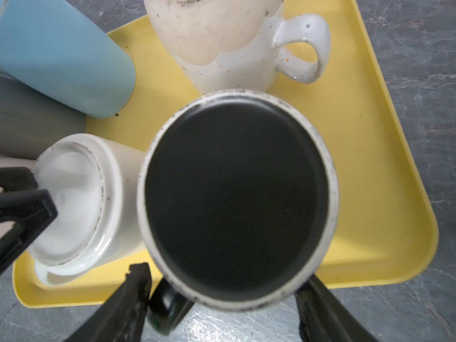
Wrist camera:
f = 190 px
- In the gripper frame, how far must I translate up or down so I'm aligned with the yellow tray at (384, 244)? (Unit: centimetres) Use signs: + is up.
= -2
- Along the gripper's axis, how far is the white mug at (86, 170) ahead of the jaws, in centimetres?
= 4
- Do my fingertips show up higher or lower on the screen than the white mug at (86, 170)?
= lower
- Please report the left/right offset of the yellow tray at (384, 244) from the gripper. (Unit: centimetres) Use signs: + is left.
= -12
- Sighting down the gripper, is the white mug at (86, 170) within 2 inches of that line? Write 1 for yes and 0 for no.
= 0
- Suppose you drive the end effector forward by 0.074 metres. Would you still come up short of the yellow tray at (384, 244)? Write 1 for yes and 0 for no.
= 0
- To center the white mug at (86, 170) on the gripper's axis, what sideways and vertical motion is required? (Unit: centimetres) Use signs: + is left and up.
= (8, 3)
